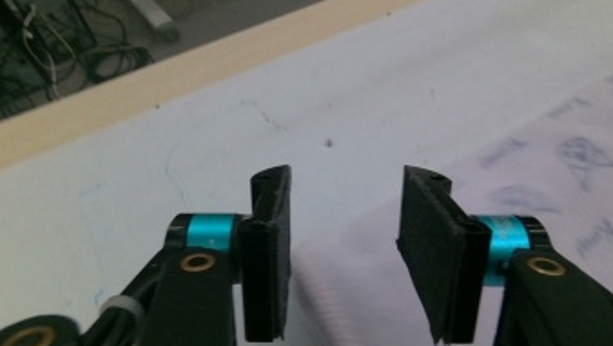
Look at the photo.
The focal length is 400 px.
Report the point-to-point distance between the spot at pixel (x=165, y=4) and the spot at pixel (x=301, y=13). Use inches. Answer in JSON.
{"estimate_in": 56.0}

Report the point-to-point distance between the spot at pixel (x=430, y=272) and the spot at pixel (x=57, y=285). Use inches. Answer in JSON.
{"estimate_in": 7.5}

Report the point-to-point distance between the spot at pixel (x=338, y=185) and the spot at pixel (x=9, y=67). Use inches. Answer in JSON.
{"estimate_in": 55.6}

